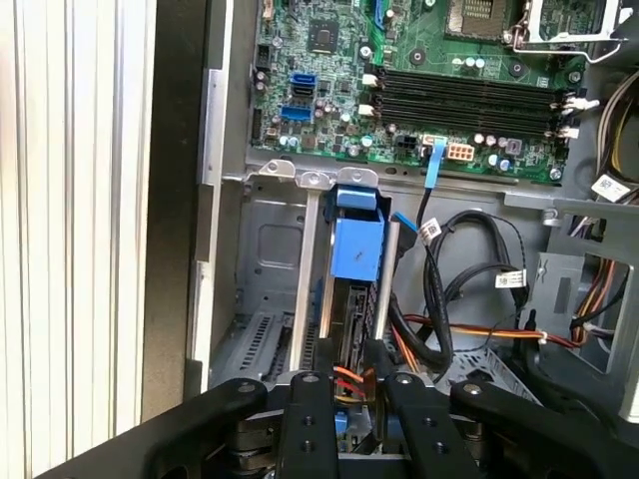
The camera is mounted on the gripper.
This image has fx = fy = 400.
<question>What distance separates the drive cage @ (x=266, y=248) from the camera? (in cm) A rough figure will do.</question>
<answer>Approximately 33 cm.</answer>
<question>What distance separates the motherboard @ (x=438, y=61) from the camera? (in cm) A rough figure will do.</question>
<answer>Approximately 29 cm.</answer>
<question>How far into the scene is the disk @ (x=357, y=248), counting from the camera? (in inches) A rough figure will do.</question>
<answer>Approximately 7 in.</answer>
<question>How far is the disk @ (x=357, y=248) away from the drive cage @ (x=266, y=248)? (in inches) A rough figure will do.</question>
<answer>Approximately 7 in.</answer>
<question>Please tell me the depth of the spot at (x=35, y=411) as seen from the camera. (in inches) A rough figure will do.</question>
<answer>Approximately 14 in.</answer>
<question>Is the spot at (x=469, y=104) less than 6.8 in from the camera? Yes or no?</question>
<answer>No.</answer>
